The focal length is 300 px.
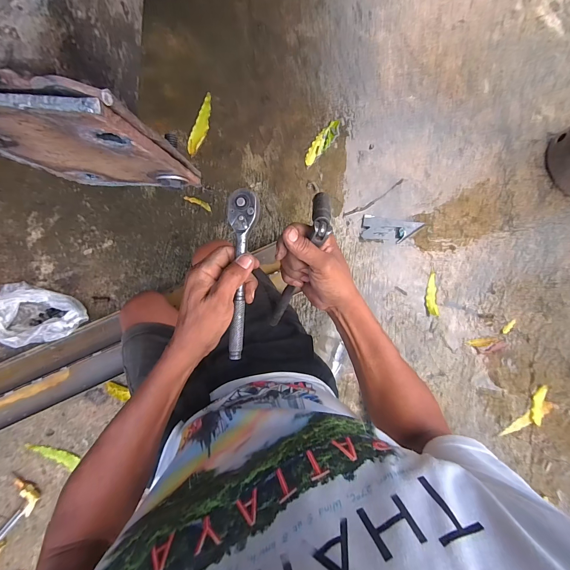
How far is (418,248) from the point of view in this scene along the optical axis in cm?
87.0

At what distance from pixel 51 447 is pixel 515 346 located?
1.262 meters

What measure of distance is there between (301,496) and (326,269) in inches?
8.50

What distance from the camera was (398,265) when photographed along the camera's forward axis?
866mm

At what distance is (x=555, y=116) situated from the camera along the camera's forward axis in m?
0.939

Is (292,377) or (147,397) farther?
(292,377)

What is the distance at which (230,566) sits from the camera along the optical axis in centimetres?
19.2

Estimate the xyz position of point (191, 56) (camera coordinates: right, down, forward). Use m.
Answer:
(-0.274, -0.670, 0.868)

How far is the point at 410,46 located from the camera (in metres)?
0.930

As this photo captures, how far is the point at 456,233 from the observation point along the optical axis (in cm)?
88.7

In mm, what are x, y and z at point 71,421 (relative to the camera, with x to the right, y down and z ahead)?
(-536, 342, 746)

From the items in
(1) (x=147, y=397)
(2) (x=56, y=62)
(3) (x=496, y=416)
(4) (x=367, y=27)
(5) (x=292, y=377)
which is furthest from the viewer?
(4) (x=367, y=27)

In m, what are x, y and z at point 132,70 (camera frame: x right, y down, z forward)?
(-0.114, -0.160, 0.221)

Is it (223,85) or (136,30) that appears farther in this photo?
(223,85)

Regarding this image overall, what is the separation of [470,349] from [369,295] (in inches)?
12.74

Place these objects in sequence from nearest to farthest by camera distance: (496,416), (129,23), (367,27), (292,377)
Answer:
(129,23), (292,377), (496,416), (367,27)

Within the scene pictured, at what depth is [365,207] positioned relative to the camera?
86.9 cm

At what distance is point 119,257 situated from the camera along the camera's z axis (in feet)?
2.607

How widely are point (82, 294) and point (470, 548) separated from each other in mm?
880

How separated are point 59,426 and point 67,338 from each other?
222 millimetres

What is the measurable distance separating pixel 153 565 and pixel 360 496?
15.0 cm

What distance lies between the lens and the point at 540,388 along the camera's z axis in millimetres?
833

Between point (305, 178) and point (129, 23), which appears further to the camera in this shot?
point (305, 178)
